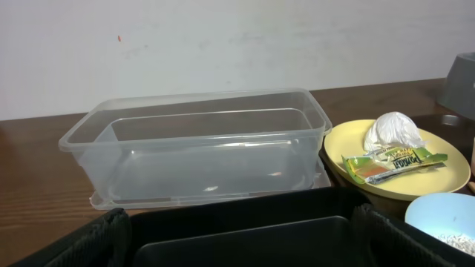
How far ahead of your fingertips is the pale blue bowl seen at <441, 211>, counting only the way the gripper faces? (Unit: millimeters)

114 millimeters

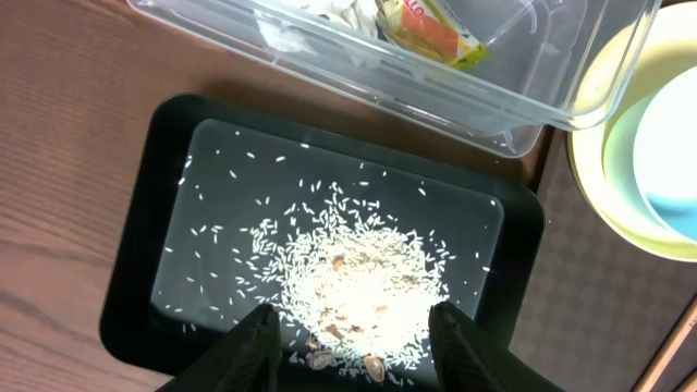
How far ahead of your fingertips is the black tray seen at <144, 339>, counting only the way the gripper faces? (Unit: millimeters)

117 millimeters

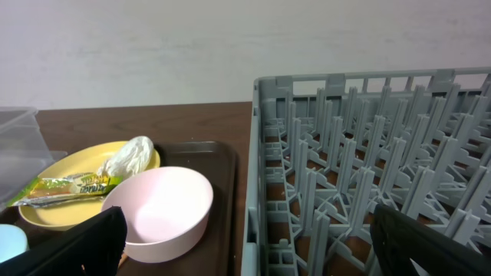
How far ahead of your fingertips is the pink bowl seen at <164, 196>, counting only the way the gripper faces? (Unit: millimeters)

184 millimeters

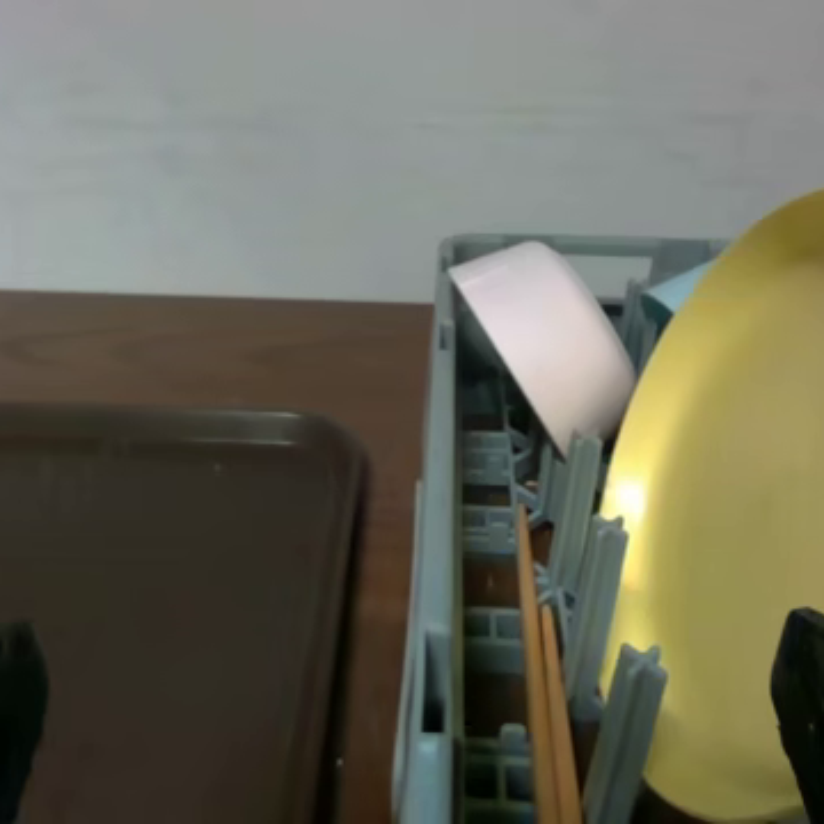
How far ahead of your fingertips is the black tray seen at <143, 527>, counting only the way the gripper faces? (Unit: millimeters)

235 millimeters

